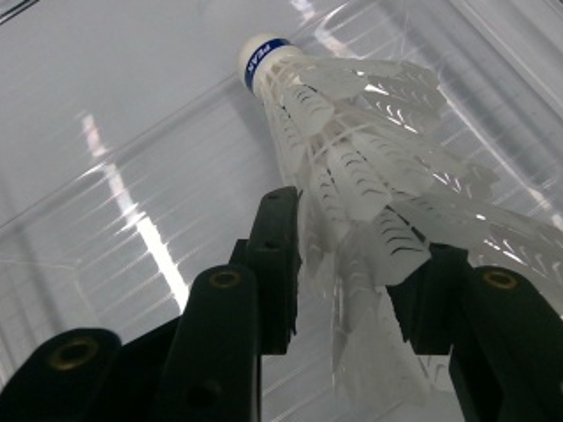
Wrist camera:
The point at 37,255 is how far from the point at 217,291?
a) 0.08 m b) 0.15 m
-> b) 0.15 m
The point at 472,122 is how far from the point at 502,23?
a) 0.10 m b) 0.02 m c) 0.21 m d) 0.05 m
-> d) 0.05 m
The point at 444,115 is how far from the point at 479,18?
a) 0.05 m b) 0.04 m
-> a) 0.05 m
Tell me the distance from the camera to the point at 444,115.
a) 0.16 m b) 0.29 m
-> a) 0.16 m
